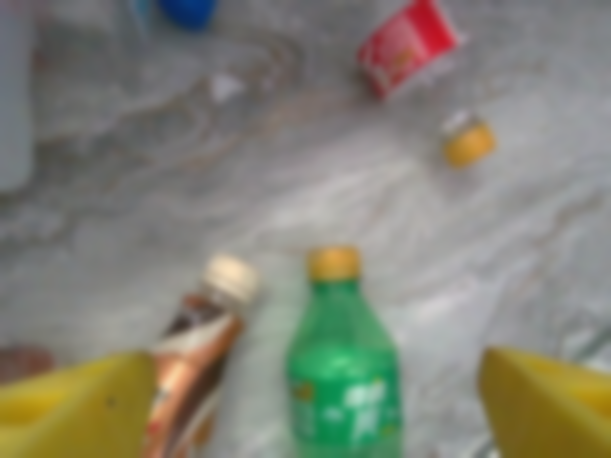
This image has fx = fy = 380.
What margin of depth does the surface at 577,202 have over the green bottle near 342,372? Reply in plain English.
Roughly 107 millimetres farther from the camera.

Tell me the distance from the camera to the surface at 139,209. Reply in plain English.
Maybe 222 millimetres.

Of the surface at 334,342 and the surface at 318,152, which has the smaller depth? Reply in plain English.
The surface at 334,342 is in front.

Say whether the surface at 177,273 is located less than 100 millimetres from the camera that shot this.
no

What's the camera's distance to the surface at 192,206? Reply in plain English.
That's 228 millimetres.

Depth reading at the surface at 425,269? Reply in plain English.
Maybe 255 millimetres.

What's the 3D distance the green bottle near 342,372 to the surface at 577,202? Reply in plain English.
Straight line: 235 millimetres.

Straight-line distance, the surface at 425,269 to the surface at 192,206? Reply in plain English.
approx 158 millimetres

